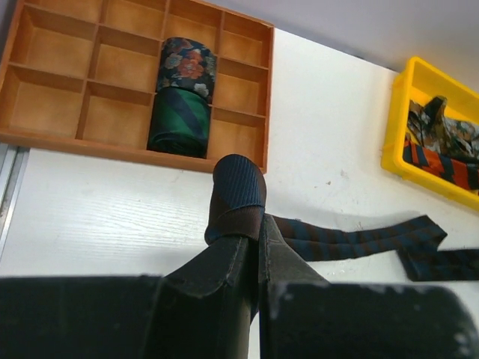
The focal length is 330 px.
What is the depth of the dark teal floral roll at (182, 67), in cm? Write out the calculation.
Actual size ≈ 7.5 cm
Edge pixels: (160, 63), (215, 74)
Apparent size = √((215 - 160)² + (74 - 63)²) = 56 px
Distance from the camera = focal length × actual size / apparent size = 330 × 7.5 / 56 = 44.2 cm
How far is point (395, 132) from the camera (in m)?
0.607
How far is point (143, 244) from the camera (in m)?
0.446
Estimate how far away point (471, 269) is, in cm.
65.4
